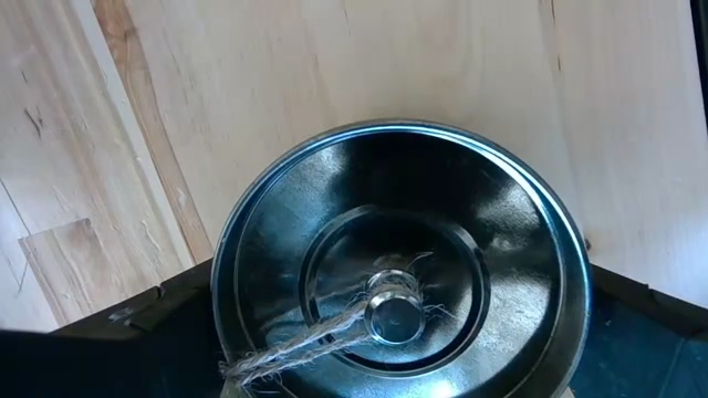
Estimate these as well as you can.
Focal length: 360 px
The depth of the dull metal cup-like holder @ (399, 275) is 7.9 centimetres.
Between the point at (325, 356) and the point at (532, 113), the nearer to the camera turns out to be the point at (325, 356).
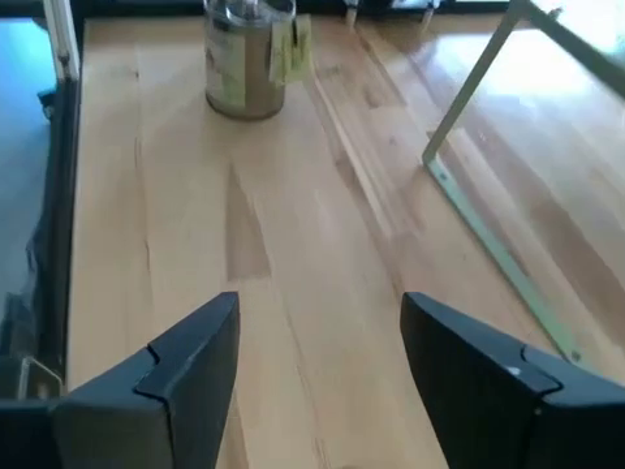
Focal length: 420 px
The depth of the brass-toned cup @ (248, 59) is 34.2 centimetres.
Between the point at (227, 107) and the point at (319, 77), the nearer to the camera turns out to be the point at (227, 107).
